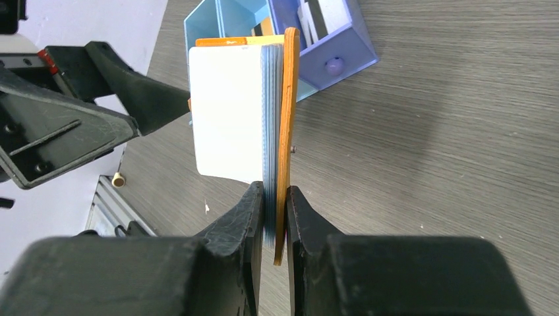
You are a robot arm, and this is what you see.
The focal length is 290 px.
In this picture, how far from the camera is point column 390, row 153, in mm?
about 279mm
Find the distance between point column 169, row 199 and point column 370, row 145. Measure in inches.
about 14.4in
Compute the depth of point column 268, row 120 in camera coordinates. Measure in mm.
about 118mm
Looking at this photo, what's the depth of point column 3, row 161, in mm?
about 179mm
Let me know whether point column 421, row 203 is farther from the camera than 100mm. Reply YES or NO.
YES
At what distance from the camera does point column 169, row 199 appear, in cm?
about 50.1cm
